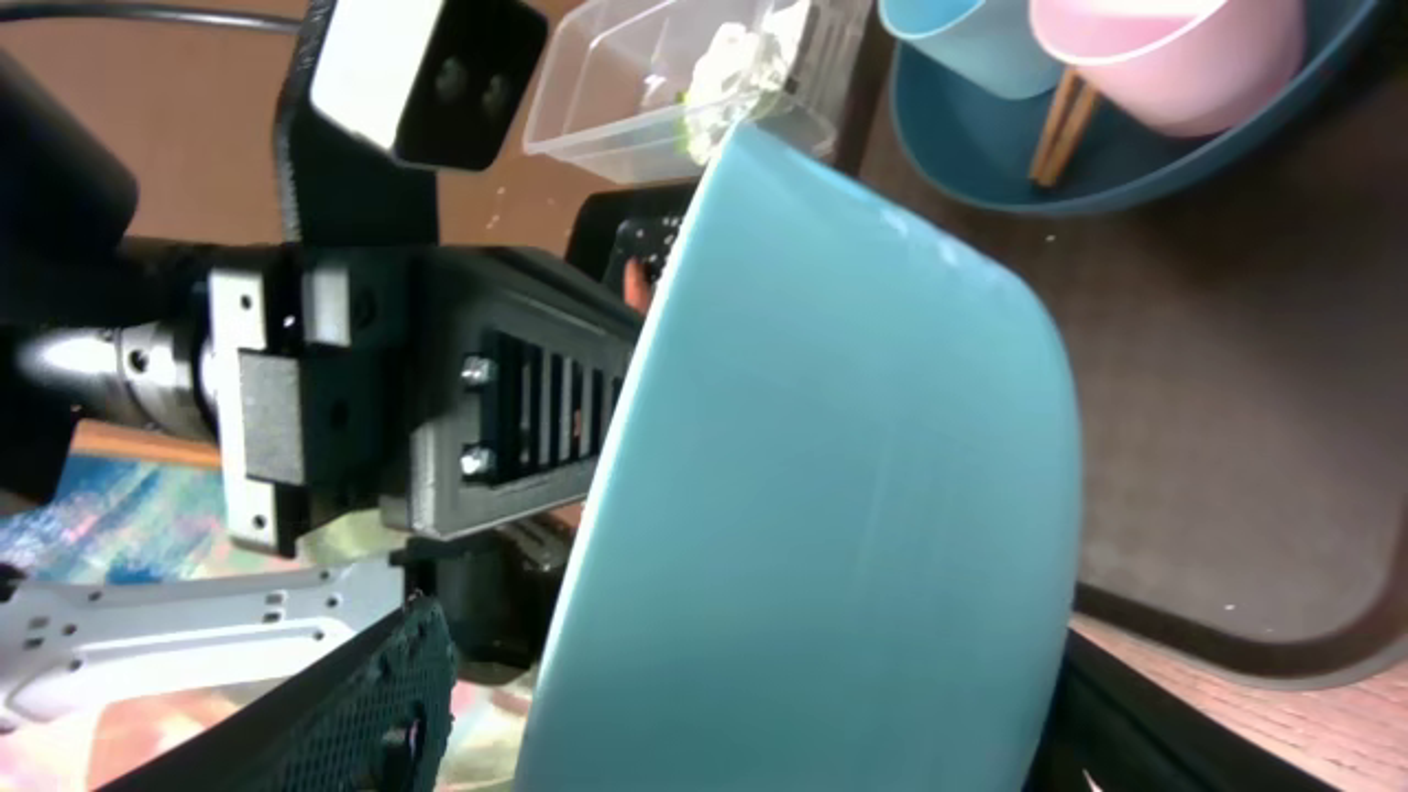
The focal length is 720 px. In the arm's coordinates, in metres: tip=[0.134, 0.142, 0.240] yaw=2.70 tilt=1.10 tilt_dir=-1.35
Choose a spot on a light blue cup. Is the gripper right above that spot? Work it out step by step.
Light blue cup: pixel (808, 636)
Spot straight below the gripper: (1254, 654)
Offset right in the image ≈ 0.033 m (as if seen from straight overhead; perspective puts the point's pixel left of the landing spot)
Offset up in the image ≈ 0.001 m
Image right, in the arm's axes = (cos(yaw), sin(yaw)) = (cos(2.70), sin(2.70)) = (-0.904, 0.427)
Image up, in the arm's axes = (-sin(yaw), cos(yaw)) = (-0.427, -0.904)
Move = offset right · image right + offset up · image up = 0.033 · (-0.904, 0.427) + 0.001 · (-0.427, -0.904) = (-0.030, 0.013) m
Target = tip + move = (0.134, 0.142) + (-0.030, 0.013) = (0.104, 0.155) m
Distance to move = √((-0.030)² + 0.013²) = 0.033 m
Lined up (within 0.02 m)? 0.033 ≥ 0.02, so no
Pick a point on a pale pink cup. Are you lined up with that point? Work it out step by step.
Pale pink cup: pixel (1191, 62)
Spot straight below the gripper: (1254, 654)
Offset right in the image ≈ 0.039 m (as if seen from straight overhead; perspective puts the point's pixel left of the landing spot)
Offset up in the image ≈ 0.189 m
Image right, in the arm's axes = (cos(yaw), sin(yaw)) = (cos(2.70), sin(2.70)) = (-0.904, 0.427)
Image up, in the arm's axes = (-sin(yaw), cos(yaw)) = (-0.427, -0.904)
Move = offset right · image right + offset up · image up = 0.039 · (-0.904, 0.427) + 0.189 · (-0.427, -0.904) = (-0.116, -0.154) m
Target = tip + move = (0.134, 0.142) + (-0.116, -0.154) = (0.018, -0.012) m
Distance to move = √((-0.116)² + (-0.154)²) = 0.193 m
Lined up (within 0.02 m)? 0.193 ≥ 0.02, so no
